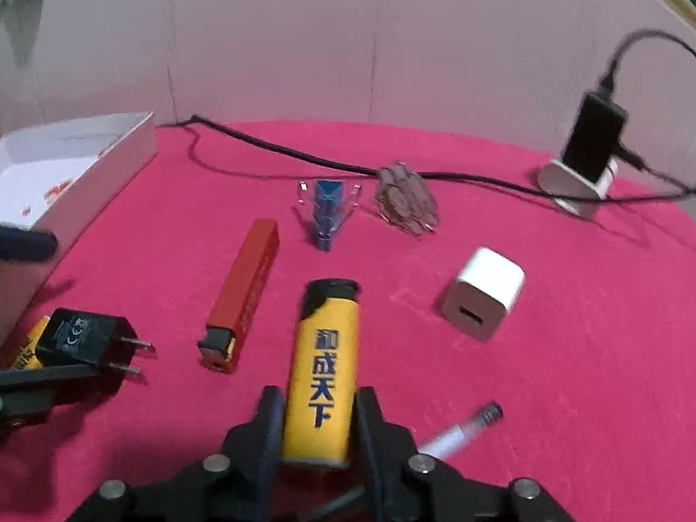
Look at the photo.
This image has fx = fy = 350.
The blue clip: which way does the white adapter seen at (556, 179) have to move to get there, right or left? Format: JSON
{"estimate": "left"}

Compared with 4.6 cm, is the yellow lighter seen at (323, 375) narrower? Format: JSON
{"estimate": true}

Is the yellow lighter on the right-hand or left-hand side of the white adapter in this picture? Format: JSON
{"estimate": "left"}

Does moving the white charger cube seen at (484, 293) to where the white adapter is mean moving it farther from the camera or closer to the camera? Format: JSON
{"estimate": "farther"}

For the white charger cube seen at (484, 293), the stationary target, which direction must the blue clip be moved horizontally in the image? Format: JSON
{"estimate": "right"}

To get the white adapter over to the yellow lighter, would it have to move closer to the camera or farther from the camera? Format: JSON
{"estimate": "closer"}

